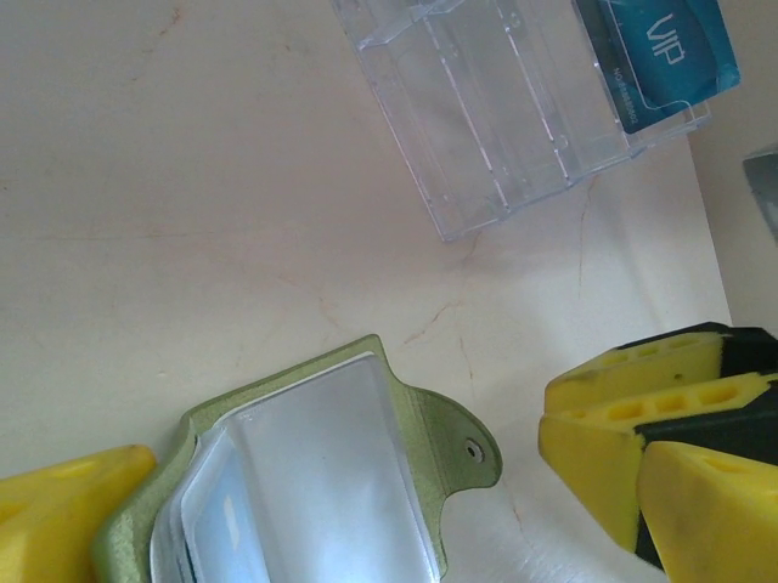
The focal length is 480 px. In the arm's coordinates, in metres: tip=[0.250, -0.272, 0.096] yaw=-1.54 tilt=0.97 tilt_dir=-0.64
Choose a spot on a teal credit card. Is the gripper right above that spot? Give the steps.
Teal credit card: pixel (665, 55)
Spot straight below the gripper: (235, 450)
Gap right in the picture ≈ 0.154 m
Gap up in the picture ≈ 0.170 m
Picture right, in the arm's axes = (cos(yaw), sin(yaw)) = (cos(-1.54), sin(-1.54)) = (0.031, -1.000)
Picture up, in the arm's axes = (-sin(yaw), cos(yaw)) = (1.000, 0.031)
Move = gap right × picture right + gap up × picture up = 0.154 × (0.031, -1.000) + 0.170 × (1.000, 0.031) = (0.175, -0.149) m
New position = tip + move = (0.250, -0.272) + (0.175, -0.149) = (0.425, -0.421) m
Distance to move = √(0.175² + (-0.149)²) = 0.230 m
Lined up (within 0.02 m)? 0.230 ≥ 0.02, so no
